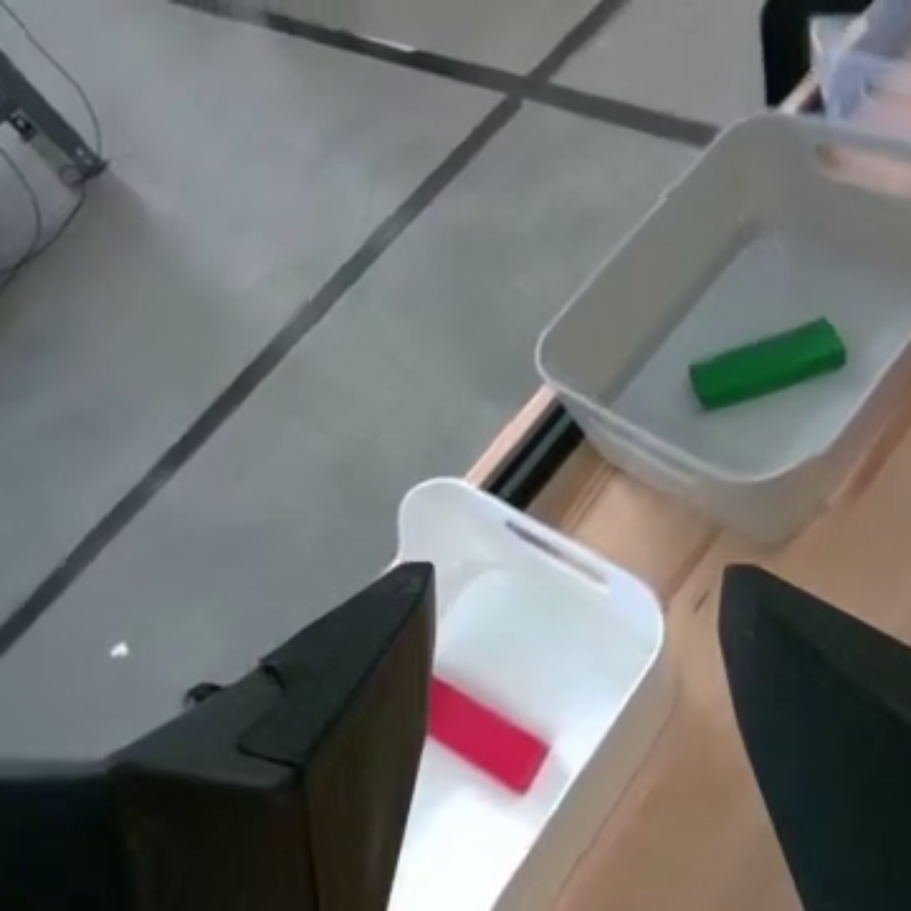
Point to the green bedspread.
Green bedspread not found

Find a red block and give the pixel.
(487, 740)

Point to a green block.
(765, 363)

